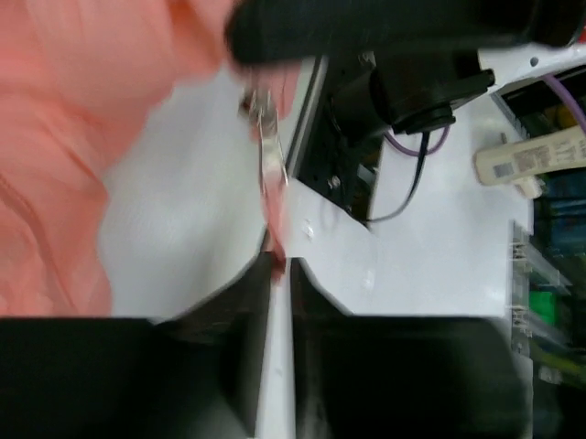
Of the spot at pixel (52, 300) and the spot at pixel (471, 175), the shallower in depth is the spot at pixel (52, 300).
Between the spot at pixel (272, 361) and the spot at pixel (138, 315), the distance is 0.12 m.
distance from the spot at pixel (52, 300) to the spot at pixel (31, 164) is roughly 0.08 m
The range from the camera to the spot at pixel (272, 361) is 0.30 m.
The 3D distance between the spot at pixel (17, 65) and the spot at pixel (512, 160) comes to 0.62 m.
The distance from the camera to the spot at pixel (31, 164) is 0.20 m.
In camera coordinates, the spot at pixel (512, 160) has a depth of 0.57 m.
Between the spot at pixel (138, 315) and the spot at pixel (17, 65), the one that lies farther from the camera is the spot at pixel (138, 315).
